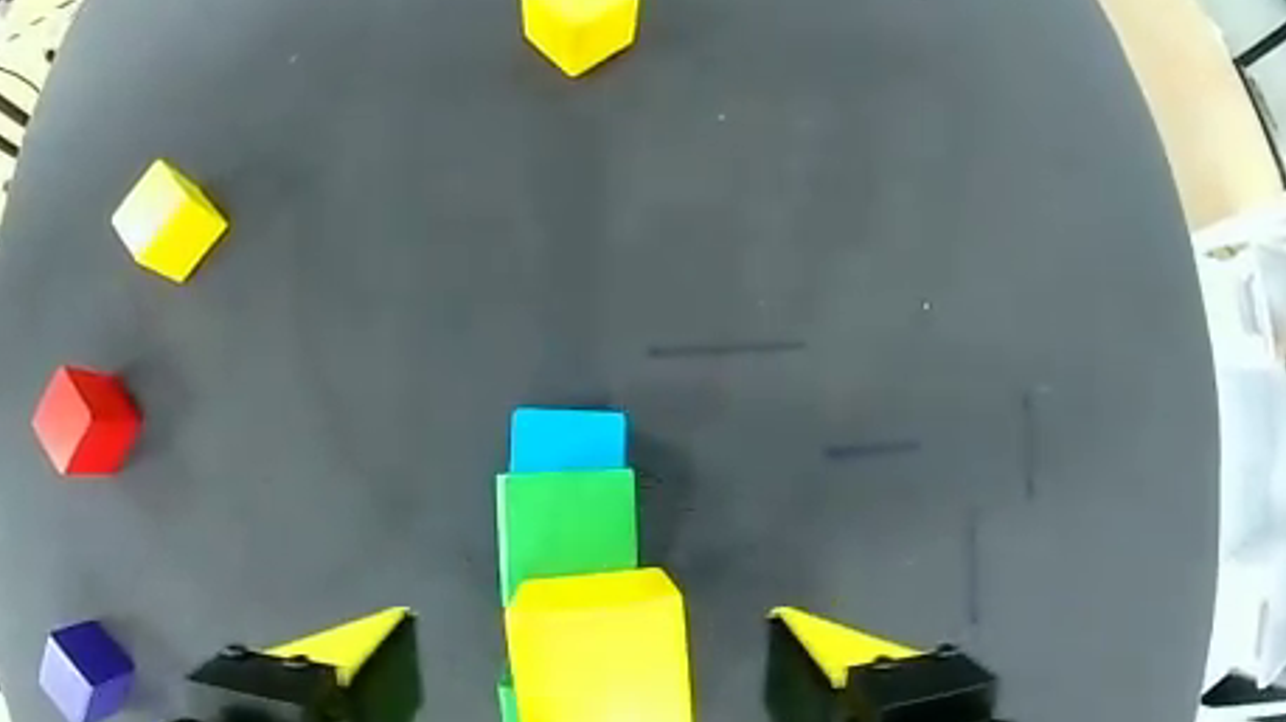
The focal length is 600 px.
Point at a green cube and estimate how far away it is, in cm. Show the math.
Pixel: (568, 523)
Edges: (498, 538), (635, 533)
Apparent size = sqrt((635 - 498)**2 + (538 - 533)**2) = 137 px
Real size ~ 3.0 cm
Depth = focal length * real size / apparent size = 600 * 3.0 / 137 = 13.1 cm
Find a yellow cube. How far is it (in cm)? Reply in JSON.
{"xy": [579, 12], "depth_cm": 16.9}
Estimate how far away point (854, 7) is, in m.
0.204
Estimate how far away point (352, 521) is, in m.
0.177
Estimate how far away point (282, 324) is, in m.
0.182
